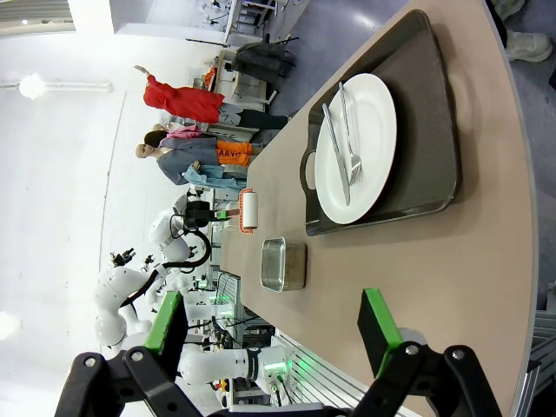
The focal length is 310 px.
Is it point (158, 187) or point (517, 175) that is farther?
point (158, 187)

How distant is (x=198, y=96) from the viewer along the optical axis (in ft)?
10.709

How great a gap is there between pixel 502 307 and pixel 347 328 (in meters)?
0.304

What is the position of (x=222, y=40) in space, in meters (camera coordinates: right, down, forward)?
(-0.859, -2.661, 4.270)

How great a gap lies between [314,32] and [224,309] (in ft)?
9.764

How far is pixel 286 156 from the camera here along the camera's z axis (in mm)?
903

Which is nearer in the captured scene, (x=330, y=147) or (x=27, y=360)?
(x=330, y=147)

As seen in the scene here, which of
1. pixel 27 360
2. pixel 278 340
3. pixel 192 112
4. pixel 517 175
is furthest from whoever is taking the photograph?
pixel 27 360

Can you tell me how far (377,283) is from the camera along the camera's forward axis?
1.469 feet

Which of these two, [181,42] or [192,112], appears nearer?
[192,112]

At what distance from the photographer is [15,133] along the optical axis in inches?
144.36

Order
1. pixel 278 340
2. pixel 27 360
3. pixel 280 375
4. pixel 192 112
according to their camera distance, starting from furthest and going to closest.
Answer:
pixel 27 360
pixel 192 112
pixel 278 340
pixel 280 375

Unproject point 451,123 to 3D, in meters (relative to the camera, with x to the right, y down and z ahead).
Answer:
(0.198, -0.104, 0.315)

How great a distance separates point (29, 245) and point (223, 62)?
414.6 centimetres

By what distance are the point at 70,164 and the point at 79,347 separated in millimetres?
2855

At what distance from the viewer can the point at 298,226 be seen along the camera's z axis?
2.516ft

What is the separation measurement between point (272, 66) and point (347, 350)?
388.1 centimetres

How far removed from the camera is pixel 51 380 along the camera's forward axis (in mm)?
3694

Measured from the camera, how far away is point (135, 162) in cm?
443.3

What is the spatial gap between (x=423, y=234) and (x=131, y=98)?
5.156m

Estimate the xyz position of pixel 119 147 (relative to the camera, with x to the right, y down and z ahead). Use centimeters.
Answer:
(-245.2, -103.2, 435.0)

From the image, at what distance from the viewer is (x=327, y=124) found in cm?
60.0

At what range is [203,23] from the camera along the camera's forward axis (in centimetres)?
409.4
